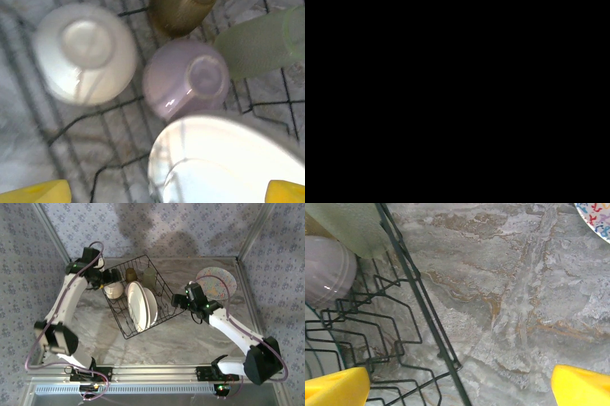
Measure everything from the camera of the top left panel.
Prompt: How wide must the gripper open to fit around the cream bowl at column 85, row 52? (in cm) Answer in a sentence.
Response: That'd be about 9.9 cm.

